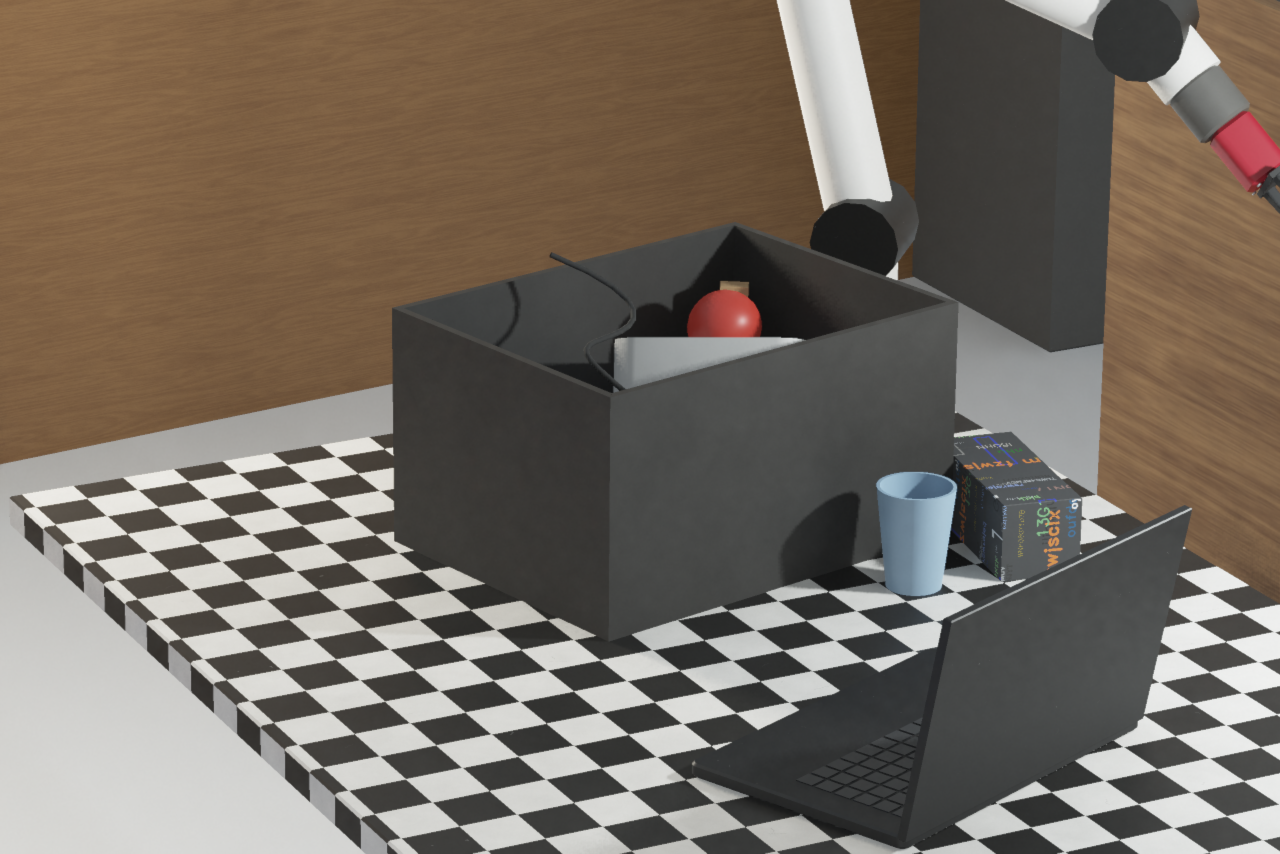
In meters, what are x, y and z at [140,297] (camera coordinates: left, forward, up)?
(0.715, 6.915, 0.185)

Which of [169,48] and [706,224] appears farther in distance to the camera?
[706,224]

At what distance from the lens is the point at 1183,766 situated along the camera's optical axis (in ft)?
12.675

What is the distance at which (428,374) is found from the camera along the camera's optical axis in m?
4.216

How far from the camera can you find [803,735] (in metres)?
3.885

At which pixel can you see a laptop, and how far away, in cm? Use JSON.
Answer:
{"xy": [985, 704], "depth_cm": 371.1}

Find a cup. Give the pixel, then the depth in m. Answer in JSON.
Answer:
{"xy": [915, 530], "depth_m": 4.172}

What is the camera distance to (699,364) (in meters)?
4.245

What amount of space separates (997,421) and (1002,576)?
2.852 meters

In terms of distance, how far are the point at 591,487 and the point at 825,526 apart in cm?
26.3

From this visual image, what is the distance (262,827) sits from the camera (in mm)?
5722

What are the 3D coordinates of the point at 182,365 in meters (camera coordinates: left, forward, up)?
(0.662, 6.989, 0.089)

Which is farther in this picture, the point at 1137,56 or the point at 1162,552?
the point at 1137,56

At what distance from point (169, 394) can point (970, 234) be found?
133.1 centimetres

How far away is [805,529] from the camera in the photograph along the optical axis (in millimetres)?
4216

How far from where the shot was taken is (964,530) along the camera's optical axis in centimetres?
431.2

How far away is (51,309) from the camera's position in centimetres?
683.9

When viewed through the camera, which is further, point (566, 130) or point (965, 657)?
point (566, 130)

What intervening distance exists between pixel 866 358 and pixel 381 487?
19.92 inches
